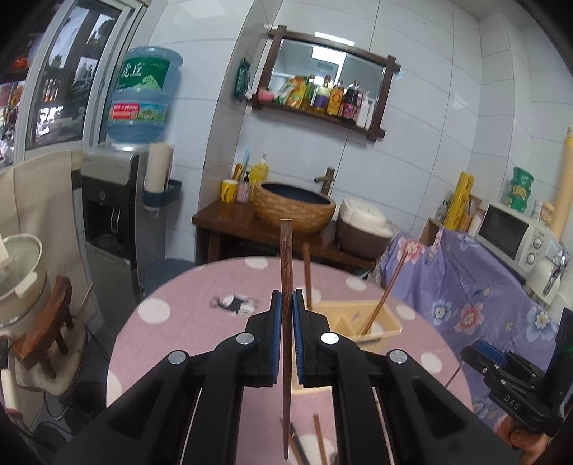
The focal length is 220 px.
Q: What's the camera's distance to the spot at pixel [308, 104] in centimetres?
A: around 100.8 cm
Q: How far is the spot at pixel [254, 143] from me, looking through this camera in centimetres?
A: around 116.5 cm
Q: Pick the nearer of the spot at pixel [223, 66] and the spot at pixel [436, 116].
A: the spot at pixel [223, 66]
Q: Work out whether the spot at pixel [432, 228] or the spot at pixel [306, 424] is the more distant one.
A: the spot at pixel [432, 228]
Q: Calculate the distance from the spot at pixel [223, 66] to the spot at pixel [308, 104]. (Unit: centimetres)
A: around 49.3 cm
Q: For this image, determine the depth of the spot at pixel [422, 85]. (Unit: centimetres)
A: around 93.5 cm
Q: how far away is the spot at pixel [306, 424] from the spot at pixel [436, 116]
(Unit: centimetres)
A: around 156.5 cm
